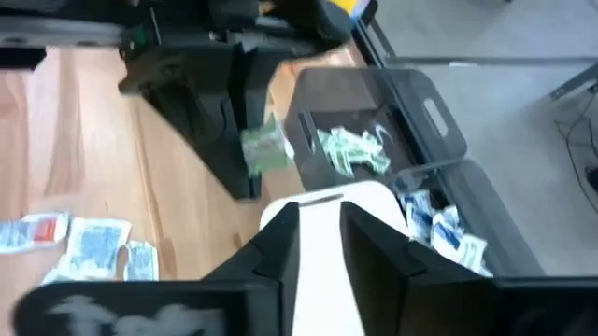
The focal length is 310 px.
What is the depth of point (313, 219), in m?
0.33
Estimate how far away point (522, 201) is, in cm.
175.8
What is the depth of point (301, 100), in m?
0.34
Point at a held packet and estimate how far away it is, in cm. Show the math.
Location: (263, 150)
Endpoints: (243, 155), (285, 137)
Apparent size = √((285 - 243)² + (155 - 137)²) = 46 px
True size ≈ 2.3 cm
Distance from the camera = focal length × true size / apparent size = 310 × 2.3 / 46 = 15.5 cm
